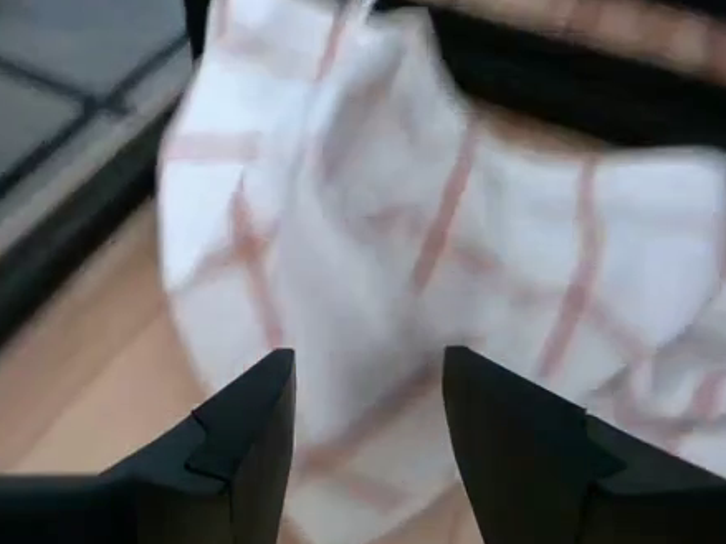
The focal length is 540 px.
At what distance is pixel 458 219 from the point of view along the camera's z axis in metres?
0.18

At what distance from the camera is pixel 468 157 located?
19.5 centimetres

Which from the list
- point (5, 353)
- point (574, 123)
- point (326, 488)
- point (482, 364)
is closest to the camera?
point (482, 364)

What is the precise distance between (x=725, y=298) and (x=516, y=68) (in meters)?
0.16

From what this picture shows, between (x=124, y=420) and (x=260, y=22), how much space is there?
160mm

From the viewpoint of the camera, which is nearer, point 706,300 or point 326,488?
point 326,488

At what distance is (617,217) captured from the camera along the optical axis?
0.663 feet

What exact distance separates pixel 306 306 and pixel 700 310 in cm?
13.1

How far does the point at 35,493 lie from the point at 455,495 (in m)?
0.15

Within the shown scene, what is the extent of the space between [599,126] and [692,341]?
0.472 feet

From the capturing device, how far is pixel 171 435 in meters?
0.07

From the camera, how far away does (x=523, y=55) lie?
31.1 centimetres

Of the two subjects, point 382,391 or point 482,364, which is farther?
point 382,391

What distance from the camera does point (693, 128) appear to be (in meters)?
0.28

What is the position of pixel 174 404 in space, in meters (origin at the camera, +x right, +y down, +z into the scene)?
(-0.063, 0.044, 0.174)

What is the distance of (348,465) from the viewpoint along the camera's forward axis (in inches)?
5.89

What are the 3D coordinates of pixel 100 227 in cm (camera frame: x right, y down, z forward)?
(-10.7, -1.8, 21.0)

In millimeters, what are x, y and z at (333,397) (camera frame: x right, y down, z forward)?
(-8, 34, 146)

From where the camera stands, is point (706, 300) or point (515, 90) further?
point (515, 90)

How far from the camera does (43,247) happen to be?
19.4 cm

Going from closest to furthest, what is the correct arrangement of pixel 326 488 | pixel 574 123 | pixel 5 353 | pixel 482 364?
pixel 482 364 < pixel 326 488 < pixel 5 353 < pixel 574 123

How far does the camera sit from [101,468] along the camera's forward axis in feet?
0.52

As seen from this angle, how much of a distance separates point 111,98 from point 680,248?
1887 millimetres
